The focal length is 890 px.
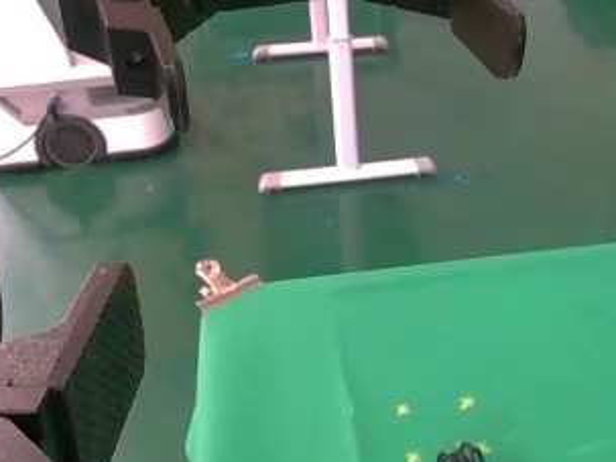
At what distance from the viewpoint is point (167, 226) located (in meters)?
1.16

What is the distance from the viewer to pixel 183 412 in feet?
2.76

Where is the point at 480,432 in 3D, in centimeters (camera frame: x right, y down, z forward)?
(15.4, 17.8, 77.6)

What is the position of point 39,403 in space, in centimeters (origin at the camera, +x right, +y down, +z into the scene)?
(-3.2, 2.1, 10.9)

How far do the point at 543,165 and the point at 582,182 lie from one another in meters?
0.07

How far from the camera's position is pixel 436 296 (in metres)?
0.95

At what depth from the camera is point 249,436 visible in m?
0.80

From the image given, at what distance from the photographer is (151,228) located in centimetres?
115.9

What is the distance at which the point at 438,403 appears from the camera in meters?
0.81

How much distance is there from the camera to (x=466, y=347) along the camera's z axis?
2.883 ft

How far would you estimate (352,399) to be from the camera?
0.83 metres

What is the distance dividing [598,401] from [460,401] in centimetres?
12.6

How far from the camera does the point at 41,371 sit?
0.381 ft

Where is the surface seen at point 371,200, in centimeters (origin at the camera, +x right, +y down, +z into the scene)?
(8.5, -4.0, 117.9)
